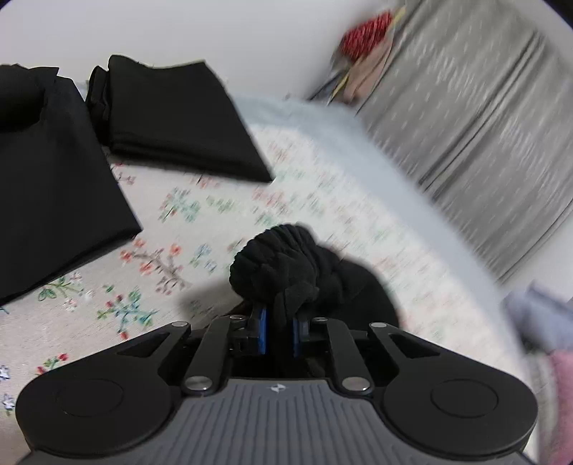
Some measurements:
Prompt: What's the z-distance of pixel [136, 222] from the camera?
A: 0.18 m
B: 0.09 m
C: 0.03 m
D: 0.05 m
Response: A

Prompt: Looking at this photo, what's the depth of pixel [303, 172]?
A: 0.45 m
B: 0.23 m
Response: A

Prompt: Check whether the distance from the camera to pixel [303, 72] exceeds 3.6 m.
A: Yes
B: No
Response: B

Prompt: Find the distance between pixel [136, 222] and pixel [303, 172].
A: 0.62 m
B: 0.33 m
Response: B

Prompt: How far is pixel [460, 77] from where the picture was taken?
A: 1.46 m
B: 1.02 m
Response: A

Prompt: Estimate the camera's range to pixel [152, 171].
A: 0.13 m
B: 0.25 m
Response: B

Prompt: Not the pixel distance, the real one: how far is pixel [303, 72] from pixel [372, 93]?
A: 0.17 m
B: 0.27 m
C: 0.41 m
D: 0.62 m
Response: D

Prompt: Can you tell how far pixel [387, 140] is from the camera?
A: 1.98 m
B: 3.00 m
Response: A

